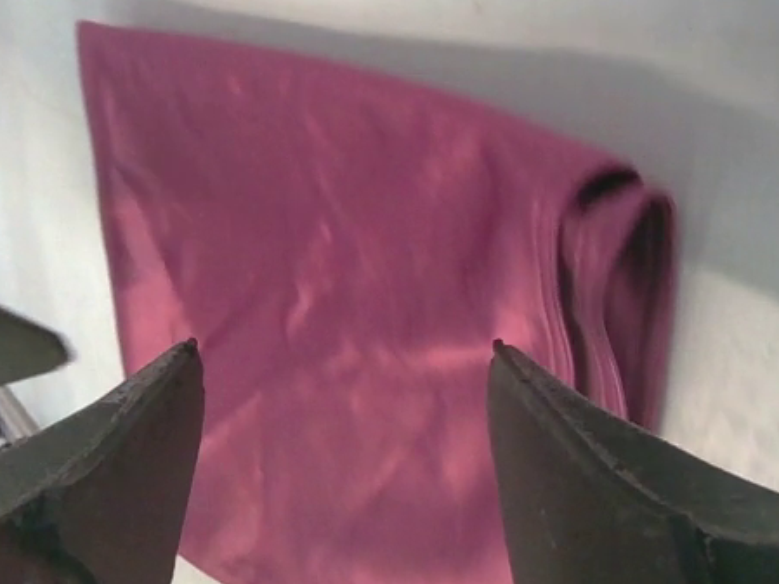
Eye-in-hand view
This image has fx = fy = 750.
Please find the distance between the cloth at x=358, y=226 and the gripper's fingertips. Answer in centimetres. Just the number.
8
